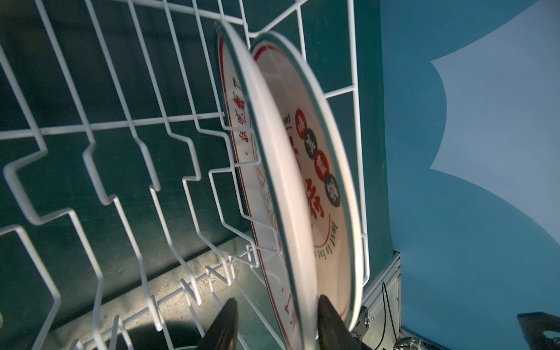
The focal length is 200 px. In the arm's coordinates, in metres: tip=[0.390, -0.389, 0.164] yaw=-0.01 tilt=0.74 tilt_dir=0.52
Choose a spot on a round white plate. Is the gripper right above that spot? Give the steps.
Round white plate: at (310, 124)
Going straight down, the gripper lands at: (274, 305)
Error right in the image ≈ 0.017 m
Error up in the image ≈ 0.080 m
Image right, in the arm's axes = (cos(yaw), sin(yaw)) = (cos(-0.01), sin(-0.01)) = (1.000, -0.010)
Image up, in the arm's axes = (-sin(yaw), cos(yaw)) = (0.010, 1.000)
Move = error right · image right + error up · image up = 0.017 · (1.000, -0.010) + 0.080 · (0.010, 1.000) = (0.018, 0.080) m
Goal = tip + move = (0.390, -0.389) + (0.018, 0.080) = (0.408, -0.309) m
Length of the move = √(0.018² + 0.080²) = 0.082 m
Lined up (within 0.02 m)? 0.082 ≥ 0.02, so no
